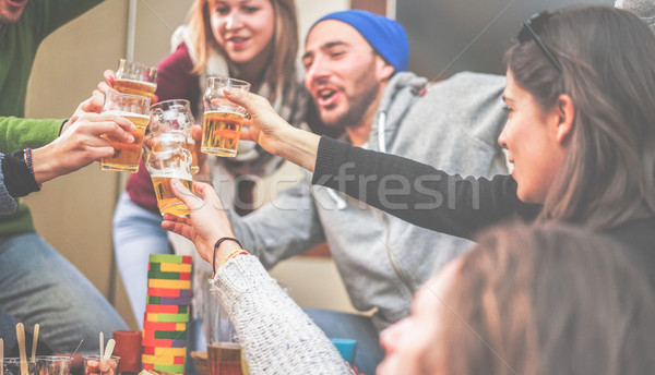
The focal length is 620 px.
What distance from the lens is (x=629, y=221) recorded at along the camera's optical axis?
0.87 m

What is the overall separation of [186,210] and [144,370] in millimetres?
257

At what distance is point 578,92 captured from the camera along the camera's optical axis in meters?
0.96

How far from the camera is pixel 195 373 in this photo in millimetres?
1362

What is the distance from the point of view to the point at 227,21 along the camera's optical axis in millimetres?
1796

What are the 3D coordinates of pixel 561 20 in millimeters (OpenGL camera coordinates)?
(384, 275, -1017)

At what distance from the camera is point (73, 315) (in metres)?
1.55

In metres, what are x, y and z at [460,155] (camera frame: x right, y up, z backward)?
(0.32, 0.08, -1.51)

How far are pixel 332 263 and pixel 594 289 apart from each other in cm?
136

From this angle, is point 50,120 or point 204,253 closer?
point 204,253

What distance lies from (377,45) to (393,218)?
51cm

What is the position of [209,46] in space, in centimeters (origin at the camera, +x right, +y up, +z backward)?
(-35, 41, -182)

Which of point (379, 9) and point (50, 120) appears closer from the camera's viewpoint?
point (50, 120)

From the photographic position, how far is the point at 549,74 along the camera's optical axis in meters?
0.99

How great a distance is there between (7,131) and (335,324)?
95 cm

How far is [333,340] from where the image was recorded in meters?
1.01

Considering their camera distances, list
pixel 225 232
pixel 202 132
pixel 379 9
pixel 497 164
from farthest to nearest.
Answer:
pixel 379 9, pixel 497 164, pixel 202 132, pixel 225 232

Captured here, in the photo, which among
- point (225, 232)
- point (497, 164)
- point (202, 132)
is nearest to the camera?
point (225, 232)

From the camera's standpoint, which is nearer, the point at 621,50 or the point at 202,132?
the point at 621,50

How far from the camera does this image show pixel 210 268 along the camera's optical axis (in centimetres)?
169

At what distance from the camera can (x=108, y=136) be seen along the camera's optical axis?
40.0 inches

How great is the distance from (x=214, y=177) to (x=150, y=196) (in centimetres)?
19

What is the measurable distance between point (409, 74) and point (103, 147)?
0.96 metres
